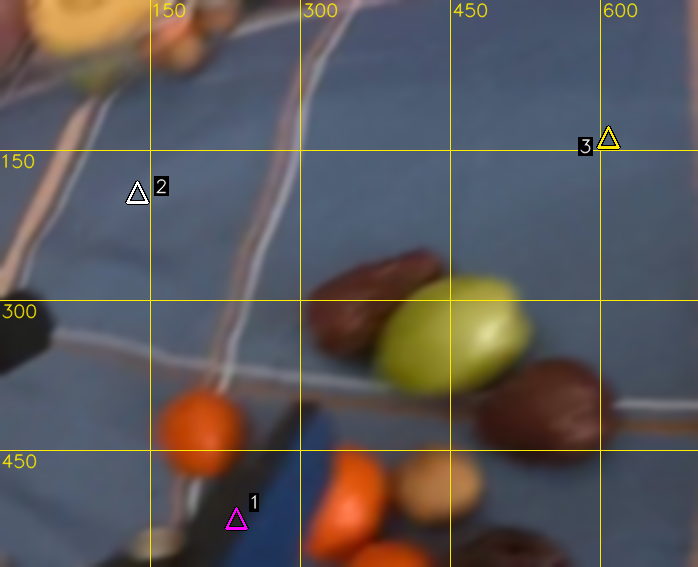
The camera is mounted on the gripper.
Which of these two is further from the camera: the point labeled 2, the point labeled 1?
the point labeled 2

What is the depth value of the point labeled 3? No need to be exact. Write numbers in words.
twenty-three centimetres

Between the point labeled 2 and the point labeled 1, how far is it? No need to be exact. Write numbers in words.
thirty-one centimetres

